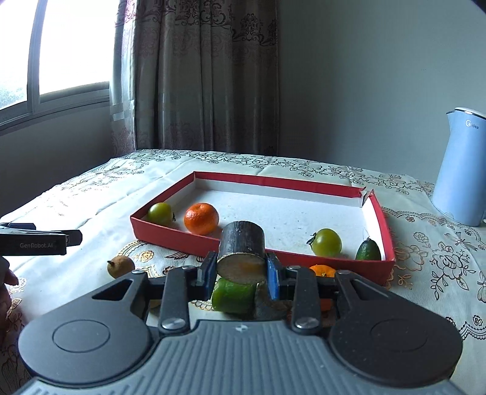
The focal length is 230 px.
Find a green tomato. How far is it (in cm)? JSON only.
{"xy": [160, 214], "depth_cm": 29.1}
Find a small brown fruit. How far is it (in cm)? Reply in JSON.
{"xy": [121, 266], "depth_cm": 20.5}
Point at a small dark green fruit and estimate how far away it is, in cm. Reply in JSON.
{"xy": [368, 250], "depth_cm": 20.4}
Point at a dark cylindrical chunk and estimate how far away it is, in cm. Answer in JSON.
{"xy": [242, 244], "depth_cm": 11.6}
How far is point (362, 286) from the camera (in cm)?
7.7
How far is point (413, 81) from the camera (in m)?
0.671
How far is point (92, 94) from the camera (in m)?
0.721
